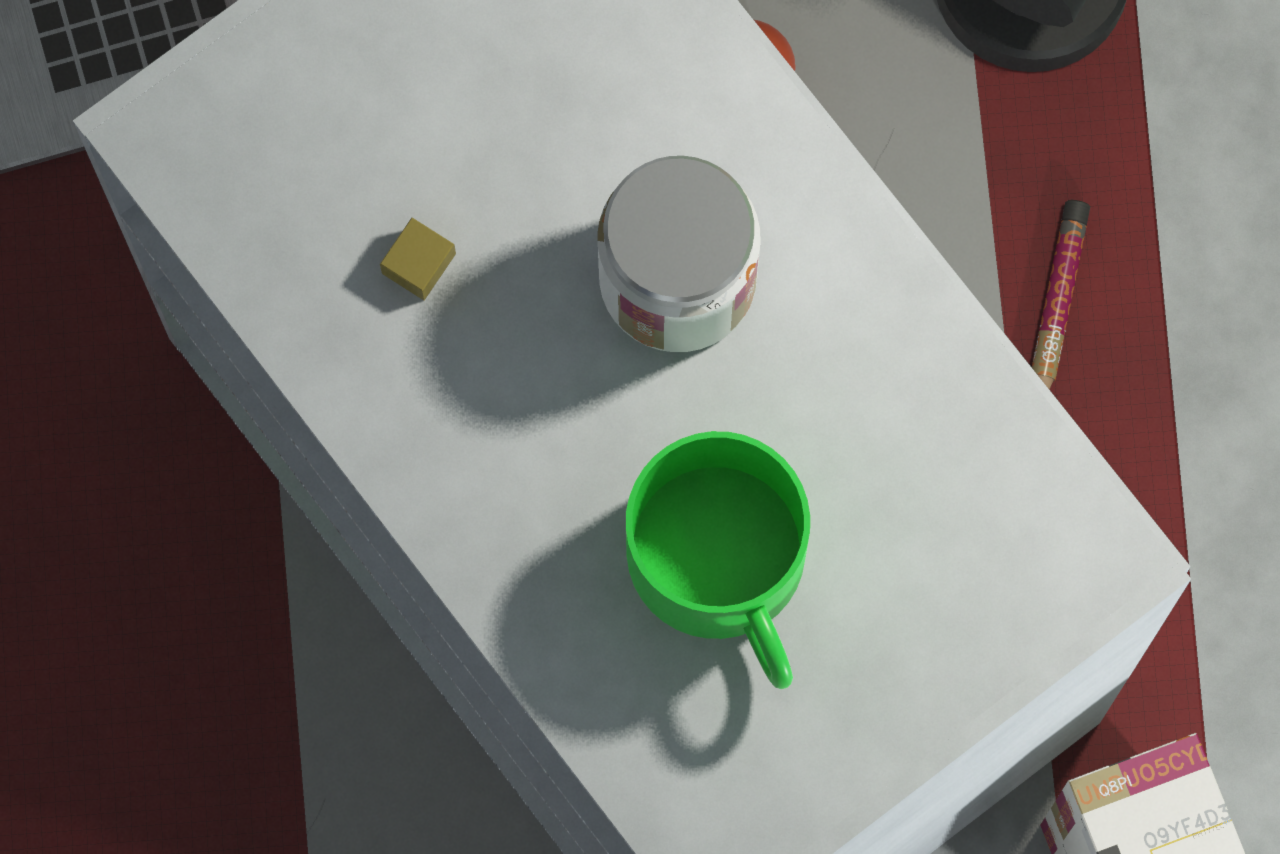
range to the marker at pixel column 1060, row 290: 2.84 m
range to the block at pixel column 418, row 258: 2.34 m
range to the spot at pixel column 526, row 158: 2.37 m
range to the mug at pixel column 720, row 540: 2.33 m
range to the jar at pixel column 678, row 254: 2.26 m
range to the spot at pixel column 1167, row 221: 3.49 m
